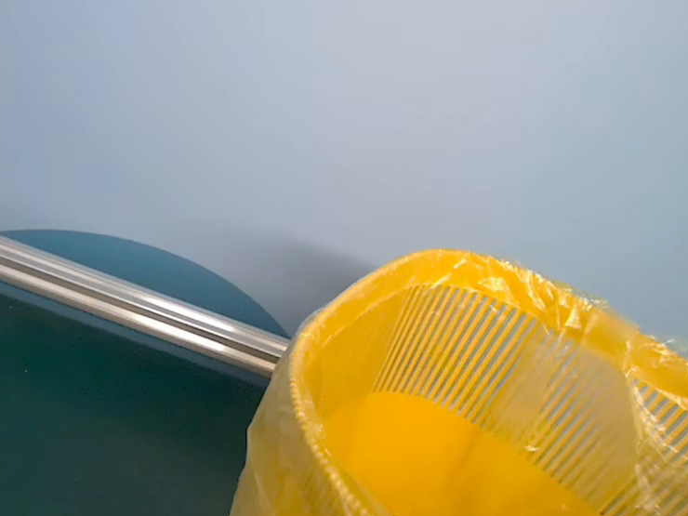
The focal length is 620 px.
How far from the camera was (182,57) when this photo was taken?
508 millimetres

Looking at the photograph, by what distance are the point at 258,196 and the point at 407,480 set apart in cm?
26.0

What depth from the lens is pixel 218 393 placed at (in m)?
0.641

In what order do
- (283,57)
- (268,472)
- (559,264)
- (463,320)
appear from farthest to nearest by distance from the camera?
(559,264), (283,57), (463,320), (268,472)

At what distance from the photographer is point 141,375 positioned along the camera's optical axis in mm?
610

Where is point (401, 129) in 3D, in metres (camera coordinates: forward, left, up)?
(0.547, -0.039, 0.095)

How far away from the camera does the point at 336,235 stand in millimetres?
592

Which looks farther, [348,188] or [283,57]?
[348,188]

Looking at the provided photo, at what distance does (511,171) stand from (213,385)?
33.8cm

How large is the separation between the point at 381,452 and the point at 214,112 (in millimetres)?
291

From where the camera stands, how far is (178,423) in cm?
58.5

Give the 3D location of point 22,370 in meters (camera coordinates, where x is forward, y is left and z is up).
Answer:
(0.546, 0.310, -0.103)

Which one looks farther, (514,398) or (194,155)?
(194,155)

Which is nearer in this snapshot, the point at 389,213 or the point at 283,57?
the point at 283,57

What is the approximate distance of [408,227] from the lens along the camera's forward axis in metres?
0.589

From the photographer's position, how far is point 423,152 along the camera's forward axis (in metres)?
0.556

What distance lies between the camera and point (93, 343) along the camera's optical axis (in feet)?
2.008

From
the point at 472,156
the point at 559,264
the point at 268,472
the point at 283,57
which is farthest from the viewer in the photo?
the point at 559,264

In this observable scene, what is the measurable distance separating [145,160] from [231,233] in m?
0.103

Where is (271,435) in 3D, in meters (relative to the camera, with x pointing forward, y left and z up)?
(0.242, 0.030, -0.065)

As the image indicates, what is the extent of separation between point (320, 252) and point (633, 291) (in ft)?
0.872

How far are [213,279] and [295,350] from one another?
369 mm

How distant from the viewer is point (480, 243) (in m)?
0.597
